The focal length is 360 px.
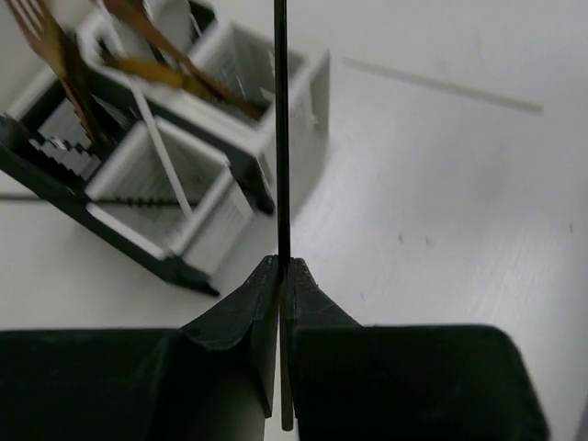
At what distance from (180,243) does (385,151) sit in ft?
0.824

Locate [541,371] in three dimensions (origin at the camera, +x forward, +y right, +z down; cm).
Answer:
(32.5, 22.4, 13.3)

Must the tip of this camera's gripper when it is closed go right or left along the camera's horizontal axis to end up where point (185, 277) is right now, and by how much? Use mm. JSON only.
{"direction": "left", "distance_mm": 80}

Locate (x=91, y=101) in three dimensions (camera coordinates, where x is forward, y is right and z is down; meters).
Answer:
(0.295, -0.170, -0.103)

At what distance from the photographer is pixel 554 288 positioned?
34.4 centimetres

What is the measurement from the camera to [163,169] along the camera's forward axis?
317mm

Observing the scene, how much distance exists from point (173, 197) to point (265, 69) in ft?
0.493

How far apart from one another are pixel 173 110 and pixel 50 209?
233mm

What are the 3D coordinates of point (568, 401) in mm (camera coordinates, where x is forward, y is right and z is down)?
(317, 242, 156)

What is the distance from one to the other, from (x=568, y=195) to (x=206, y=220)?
0.365 metres

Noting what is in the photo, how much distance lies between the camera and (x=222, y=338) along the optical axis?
0.069 meters

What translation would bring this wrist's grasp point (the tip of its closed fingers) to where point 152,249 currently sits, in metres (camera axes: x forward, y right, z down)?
(0.096, -0.092, 0.000)

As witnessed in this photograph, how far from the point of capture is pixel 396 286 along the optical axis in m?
0.355

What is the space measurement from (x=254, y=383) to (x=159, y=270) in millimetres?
192

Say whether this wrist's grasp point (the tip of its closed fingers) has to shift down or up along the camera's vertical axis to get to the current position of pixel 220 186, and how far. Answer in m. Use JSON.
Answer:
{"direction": "up", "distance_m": 0.044}

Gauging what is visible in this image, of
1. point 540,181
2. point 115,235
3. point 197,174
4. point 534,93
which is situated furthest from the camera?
point 534,93

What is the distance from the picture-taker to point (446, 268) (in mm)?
356

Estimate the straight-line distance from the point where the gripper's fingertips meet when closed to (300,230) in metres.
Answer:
0.229

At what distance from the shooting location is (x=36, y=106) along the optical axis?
11.28 inches

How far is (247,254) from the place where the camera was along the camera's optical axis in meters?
0.374

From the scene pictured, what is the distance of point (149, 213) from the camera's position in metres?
0.326

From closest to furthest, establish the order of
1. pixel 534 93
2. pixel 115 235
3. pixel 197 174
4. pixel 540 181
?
pixel 115 235 → pixel 197 174 → pixel 540 181 → pixel 534 93

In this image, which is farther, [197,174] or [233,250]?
[233,250]

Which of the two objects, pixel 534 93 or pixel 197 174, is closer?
pixel 197 174

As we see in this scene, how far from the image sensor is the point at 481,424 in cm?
2.9

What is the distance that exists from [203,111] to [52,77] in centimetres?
13.3
